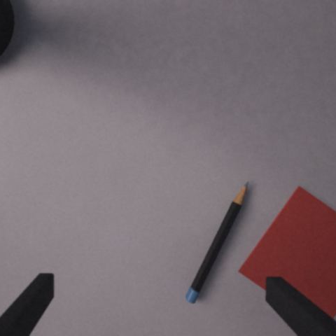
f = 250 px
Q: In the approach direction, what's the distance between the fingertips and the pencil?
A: 9.4 cm.
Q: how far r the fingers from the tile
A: 18.0 cm.
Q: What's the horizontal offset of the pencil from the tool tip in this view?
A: 5.8 cm right.
